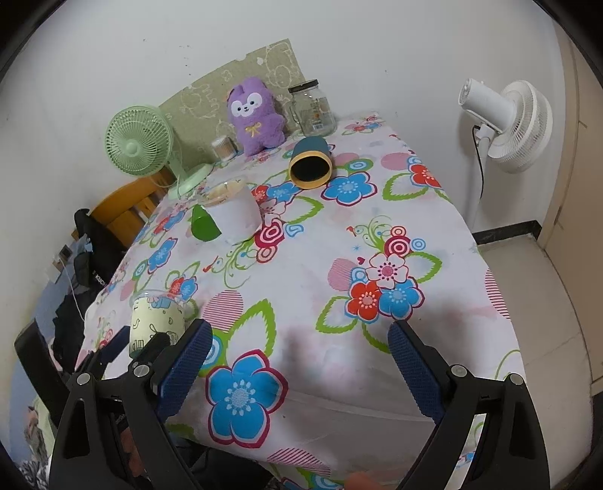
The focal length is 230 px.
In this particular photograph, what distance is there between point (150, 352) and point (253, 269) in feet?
0.502

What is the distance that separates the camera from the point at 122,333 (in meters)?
0.200

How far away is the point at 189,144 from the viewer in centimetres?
64.6

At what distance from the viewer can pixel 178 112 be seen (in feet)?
1.821

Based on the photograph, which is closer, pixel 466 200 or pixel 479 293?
pixel 479 293

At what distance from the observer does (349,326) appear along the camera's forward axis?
0.184m

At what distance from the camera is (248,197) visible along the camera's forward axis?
0.293m

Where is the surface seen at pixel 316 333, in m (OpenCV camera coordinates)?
(0.014, 0.064, 0.191)

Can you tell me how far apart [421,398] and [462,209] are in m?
0.949

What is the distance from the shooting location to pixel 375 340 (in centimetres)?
16.7

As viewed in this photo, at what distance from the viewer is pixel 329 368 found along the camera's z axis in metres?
0.166

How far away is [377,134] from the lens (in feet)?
1.359

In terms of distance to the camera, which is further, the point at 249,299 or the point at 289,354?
the point at 249,299

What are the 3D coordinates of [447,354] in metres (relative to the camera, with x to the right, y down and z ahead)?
(0.109, 0.071, 0.136)

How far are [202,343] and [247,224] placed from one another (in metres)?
0.222

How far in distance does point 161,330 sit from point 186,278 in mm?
132

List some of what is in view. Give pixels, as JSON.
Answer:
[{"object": "white fan", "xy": [505, 117]}]
